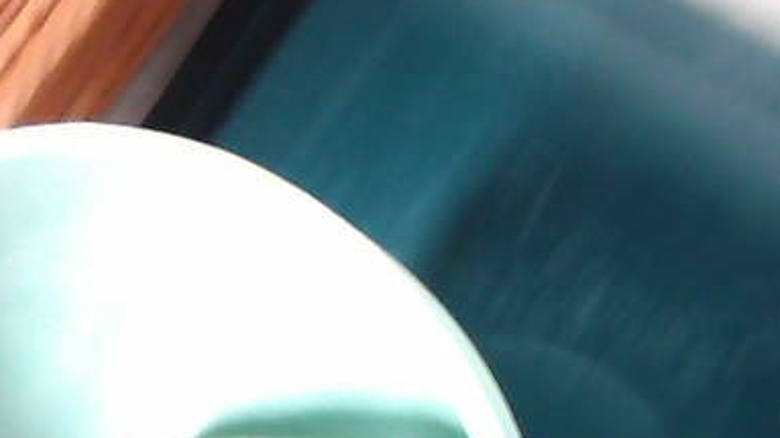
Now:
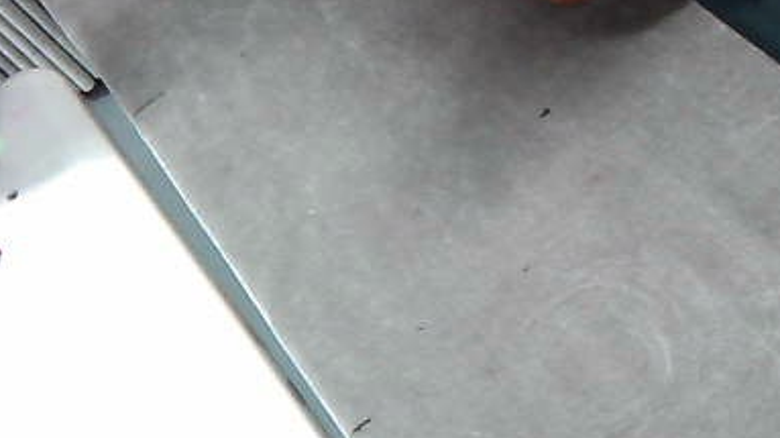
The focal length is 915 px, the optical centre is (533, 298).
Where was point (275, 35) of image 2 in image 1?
out of view
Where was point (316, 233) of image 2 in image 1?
out of view
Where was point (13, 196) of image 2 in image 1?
out of view
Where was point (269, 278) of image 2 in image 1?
out of view
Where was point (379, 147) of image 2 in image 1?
out of view
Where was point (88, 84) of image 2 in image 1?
out of view
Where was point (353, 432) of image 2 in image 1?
out of view
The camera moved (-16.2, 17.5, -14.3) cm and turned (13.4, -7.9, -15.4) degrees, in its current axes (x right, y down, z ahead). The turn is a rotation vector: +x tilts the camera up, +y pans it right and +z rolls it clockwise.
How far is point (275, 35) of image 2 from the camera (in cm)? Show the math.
Match in image 1: out of view, so can't triangulate
Depth ≈ 47.0 cm
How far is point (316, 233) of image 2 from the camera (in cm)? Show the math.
Match in image 1: out of view, so can't triangulate
Depth ≈ 41.2 cm
